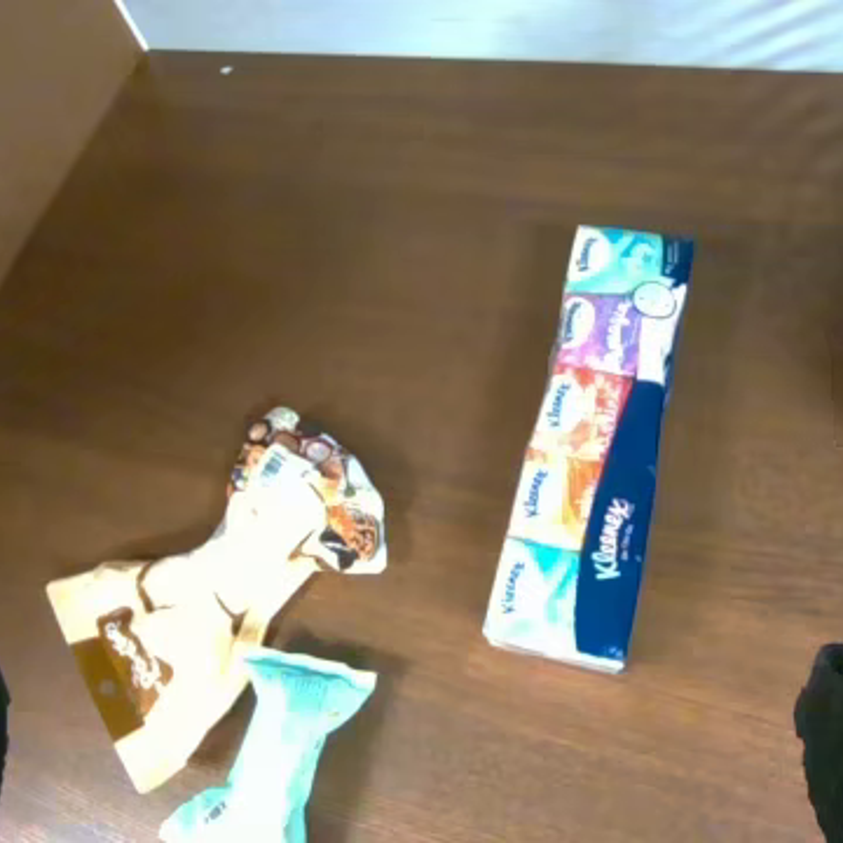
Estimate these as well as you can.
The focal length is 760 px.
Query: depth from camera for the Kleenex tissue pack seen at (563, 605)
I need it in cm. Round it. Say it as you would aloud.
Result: Thirty-nine centimetres
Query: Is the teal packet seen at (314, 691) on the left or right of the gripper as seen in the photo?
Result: Left
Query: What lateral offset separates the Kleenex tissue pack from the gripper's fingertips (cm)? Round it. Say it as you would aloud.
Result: Right: seven centimetres
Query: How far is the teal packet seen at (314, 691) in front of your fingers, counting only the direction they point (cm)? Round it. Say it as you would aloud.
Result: Twenty-five centimetres
